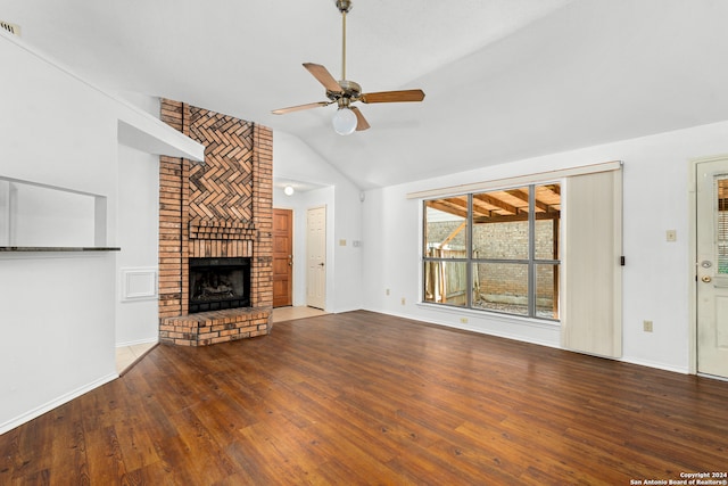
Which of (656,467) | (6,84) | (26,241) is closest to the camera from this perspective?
(656,467)

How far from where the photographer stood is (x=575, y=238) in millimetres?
3988

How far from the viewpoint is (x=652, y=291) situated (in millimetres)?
3479

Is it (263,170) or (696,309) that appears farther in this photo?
(263,170)

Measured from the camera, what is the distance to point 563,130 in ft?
12.5

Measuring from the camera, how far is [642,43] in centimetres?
273

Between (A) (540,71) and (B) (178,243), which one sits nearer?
(A) (540,71)

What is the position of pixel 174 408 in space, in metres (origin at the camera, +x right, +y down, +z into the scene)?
(-1.44, 1.26, 2.54)

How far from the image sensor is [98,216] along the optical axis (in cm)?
297

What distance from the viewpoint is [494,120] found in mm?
3984

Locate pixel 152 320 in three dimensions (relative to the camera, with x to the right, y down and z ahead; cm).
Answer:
(-272, 100, 430)

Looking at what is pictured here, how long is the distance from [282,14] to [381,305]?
16.0 feet

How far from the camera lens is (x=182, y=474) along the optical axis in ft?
5.85

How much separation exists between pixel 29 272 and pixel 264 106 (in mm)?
3153

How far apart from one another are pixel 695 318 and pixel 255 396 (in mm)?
4188

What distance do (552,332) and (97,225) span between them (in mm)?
5075

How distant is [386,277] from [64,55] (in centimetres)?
521

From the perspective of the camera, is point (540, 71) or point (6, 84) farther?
point (540, 71)

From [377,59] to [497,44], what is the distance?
1102 mm

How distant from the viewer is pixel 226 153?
4.88 meters

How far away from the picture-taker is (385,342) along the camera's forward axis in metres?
4.40

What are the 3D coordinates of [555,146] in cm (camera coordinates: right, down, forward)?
(234, -118, 407)

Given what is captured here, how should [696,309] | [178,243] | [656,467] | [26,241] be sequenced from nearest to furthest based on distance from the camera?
[656,467]
[26,241]
[696,309]
[178,243]
